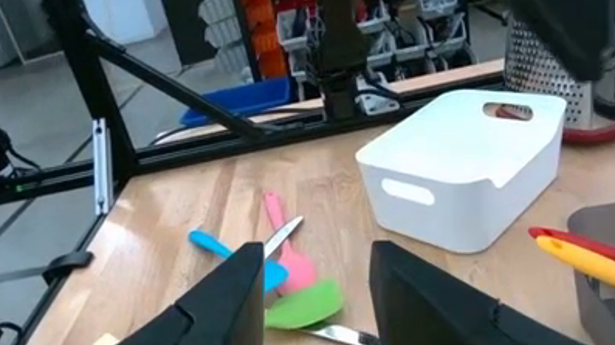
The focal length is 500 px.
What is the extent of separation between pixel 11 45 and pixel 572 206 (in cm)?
579.7

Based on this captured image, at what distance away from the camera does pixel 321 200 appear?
611 millimetres

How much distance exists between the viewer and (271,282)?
43.7 centimetres

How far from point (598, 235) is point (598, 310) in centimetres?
5.2

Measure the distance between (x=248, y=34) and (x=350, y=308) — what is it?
2250mm

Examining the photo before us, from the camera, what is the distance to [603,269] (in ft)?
0.955

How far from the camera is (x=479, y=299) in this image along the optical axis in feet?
0.255

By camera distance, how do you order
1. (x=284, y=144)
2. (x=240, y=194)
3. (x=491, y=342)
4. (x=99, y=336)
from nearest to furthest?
(x=491, y=342) < (x=99, y=336) < (x=240, y=194) < (x=284, y=144)

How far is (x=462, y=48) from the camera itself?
2335 millimetres

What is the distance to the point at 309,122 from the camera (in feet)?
2.622

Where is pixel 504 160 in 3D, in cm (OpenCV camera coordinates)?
(18.4, -1.1, 48.8)

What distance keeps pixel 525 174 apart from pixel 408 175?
4.55 inches

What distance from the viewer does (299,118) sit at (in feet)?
2.638

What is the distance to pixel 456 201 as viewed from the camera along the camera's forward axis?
1.444 feet

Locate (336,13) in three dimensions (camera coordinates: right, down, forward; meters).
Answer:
(0.037, -0.212, 0.673)

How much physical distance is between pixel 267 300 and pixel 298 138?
36.2 cm

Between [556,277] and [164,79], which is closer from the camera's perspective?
[556,277]

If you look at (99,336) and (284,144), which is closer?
(99,336)

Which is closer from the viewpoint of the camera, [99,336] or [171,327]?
[171,327]

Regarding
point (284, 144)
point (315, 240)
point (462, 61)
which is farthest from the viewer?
point (462, 61)

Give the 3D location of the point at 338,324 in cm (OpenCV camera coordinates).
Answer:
(2.5, 12.8, 42.4)

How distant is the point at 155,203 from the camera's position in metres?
0.696

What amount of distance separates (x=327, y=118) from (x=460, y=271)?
15.07 inches
